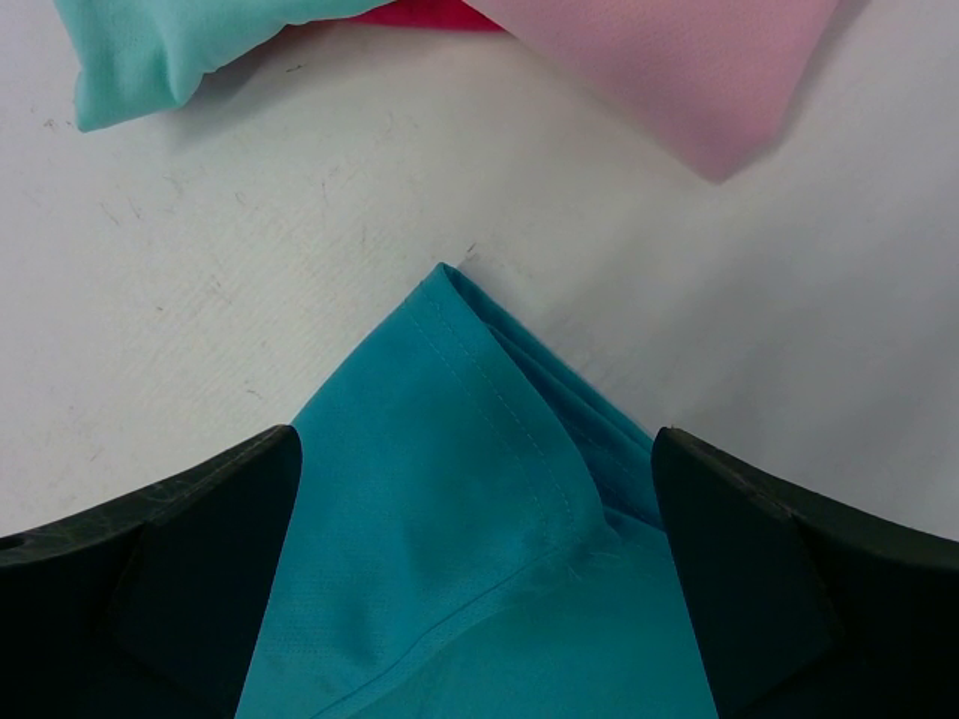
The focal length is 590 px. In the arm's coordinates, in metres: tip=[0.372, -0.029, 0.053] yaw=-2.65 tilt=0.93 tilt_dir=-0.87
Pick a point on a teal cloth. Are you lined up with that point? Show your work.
Teal cloth: at (474, 568)
Spot straight below the gripper: (506, 418)
Offset right in the picture ≈ -0.011 m
Offset up in the picture ≈ -0.050 m
Picture right, in the arm's axes = (cos(yaw), sin(yaw)) = (cos(-2.65), sin(-2.65)) = (-0.882, -0.472)
Picture up, in the arm's axes = (-sin(yaw), cos(yaw)) = (0.472, -0.882)
Move = offset right * picture right + offset up * picture up = -0.011 * (-0.882, -0.472) + (-0.050) * (0.472, -0.882) = (-0.014, 0.049) m
Goal = tip + move = (0.372, -0.029) + (-0.014, 0.049) = (0.358, 0.020) m
Distance to move = sqrt((-0.014)^2 + 0.049^2) = 0.051 m
Lined up (within 0.02 m)? 0.051 >= 0.02, so no
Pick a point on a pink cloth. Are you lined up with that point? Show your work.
Pink cloth: at (708, 71)
Spot straight below the gripper: (506, 418)
Offset right in the picture ≈ 0.061 m
Offset up in the picture ≈ 0.095 m
Picture right, in the arm's axes = (cos(yaw), sin(yaw)) = (cos(-2.65), sin(-2.65)) = (-0.882, -0.472)
Picture up, in the arm's axes = (-sin(yaw), cos(yaw)) = (0.472, -0.882)
Move = offset right * picture right + offset up * picture up = 0.061 * (-0.882, -0.472) + 0.095 * (0.472, -0.882) = (-0.009, -0.113) m
Goal = tip + move = (0.372, -0.029) + (-0.009, -0.113) = (0.363, -0.142) m
Distance to move = sqrt((-0.009)^2 + (-0.113)^2) = 0.113 m
Lined up (within 0.02 m)? 0.113 >= 0.02, so no
